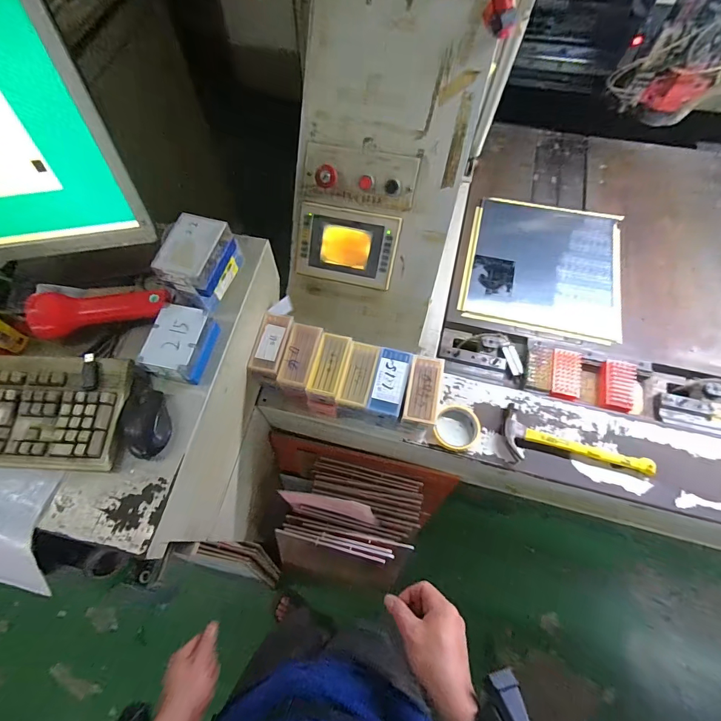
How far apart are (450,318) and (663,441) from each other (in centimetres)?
48.9

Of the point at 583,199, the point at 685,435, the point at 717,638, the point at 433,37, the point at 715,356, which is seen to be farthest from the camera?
the point at 717,638

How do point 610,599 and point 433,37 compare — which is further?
point 610,599

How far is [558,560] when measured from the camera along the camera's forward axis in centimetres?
138.0

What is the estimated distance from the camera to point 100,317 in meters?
0.604

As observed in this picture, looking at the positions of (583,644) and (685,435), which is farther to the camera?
(583,644)

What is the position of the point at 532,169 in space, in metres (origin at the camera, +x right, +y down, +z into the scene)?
(0.496, -0.554, 1.180)

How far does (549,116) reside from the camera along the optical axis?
1341mm

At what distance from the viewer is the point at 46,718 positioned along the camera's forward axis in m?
1.310

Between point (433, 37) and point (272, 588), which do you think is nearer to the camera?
point (433, 37)

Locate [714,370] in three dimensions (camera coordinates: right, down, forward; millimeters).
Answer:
(784, 27, 908)

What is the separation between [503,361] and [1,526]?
97.8 centimetres

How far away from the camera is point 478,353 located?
36.03 inches

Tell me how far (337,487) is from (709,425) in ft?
2.676

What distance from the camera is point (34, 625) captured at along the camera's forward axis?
52.17 inches

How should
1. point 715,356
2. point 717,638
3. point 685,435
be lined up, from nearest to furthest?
point 685,435
point 715,356
point 717,638

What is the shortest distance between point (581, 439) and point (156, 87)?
1.479 m

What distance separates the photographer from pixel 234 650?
1288 millimetres

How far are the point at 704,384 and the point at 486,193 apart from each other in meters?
0.713

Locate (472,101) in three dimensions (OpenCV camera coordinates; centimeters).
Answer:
(17.6, -41.5, 64.8)

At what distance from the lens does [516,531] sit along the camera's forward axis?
55.50 inches

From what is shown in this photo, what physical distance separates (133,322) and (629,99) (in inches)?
54.17

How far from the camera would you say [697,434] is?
784 mm
